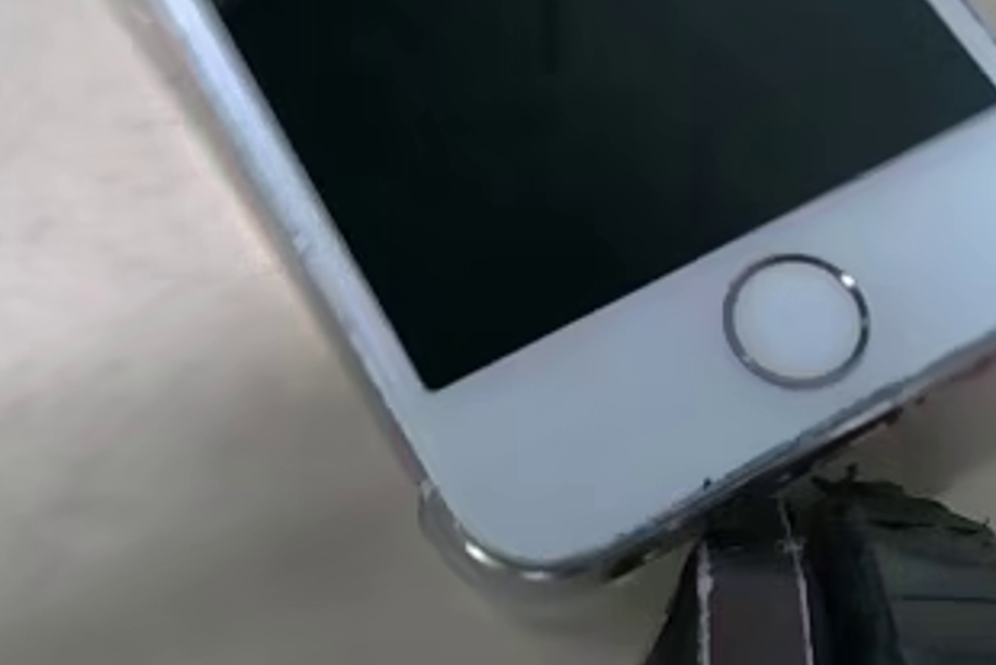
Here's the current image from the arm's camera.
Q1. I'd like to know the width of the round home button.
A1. 1 cm

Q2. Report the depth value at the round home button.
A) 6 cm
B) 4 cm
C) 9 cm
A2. C

